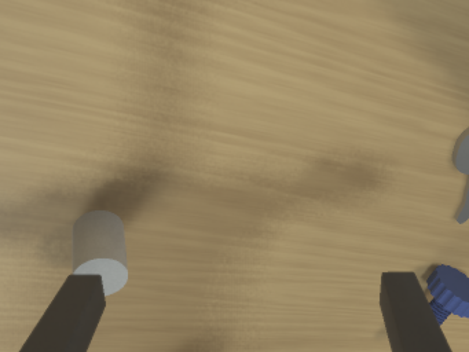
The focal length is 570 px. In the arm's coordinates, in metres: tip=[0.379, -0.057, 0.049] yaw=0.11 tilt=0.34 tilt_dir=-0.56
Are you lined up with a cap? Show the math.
Cap: at (101, 249)
Spot straight below the gripper: (192, 124)
Gap right in the image ≈ -0.041 m
Gap up in the image ≈ -0.033 m
Image right, in the arm's axes = (cos(yaw), sin(yaw)) = (cos(0.11), sin(0.11)) = (0.994, 0.110)
Image up, in the arm's axes = (-sin(yaw), cos(yaw)) = (-0.110, 0.994)
Move = gap right × image right + gap up × image up = -0.041 × (0.994, 0.110) + (-0.033) × (-0.110, 0.994) = (-0.037, -0.037) m
Goal = tip + move = (0.379, -0.057) + (-0.037, -0.037) = (0.342, -0.094) m
Length of the move = √((-0.037)² + (-0.037)²) = 0.052 m
Lined up (within 0.02 m)? 0.052 ≥ 0.02, so no
